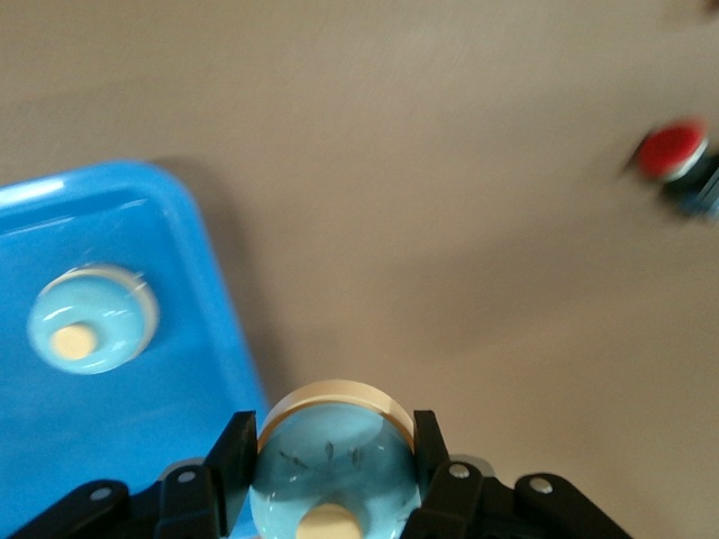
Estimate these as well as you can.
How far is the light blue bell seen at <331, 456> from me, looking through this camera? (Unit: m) 0.131 m from the camera.
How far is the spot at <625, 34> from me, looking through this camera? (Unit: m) 0.285 m from the camera.
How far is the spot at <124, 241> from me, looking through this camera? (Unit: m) 0.260 m from the camera.
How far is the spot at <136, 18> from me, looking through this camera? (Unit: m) 0.234 m from the camera.
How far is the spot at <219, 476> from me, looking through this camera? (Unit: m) 0.118 m from the camera.
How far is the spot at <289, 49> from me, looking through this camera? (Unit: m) 0.252 m from the camera.
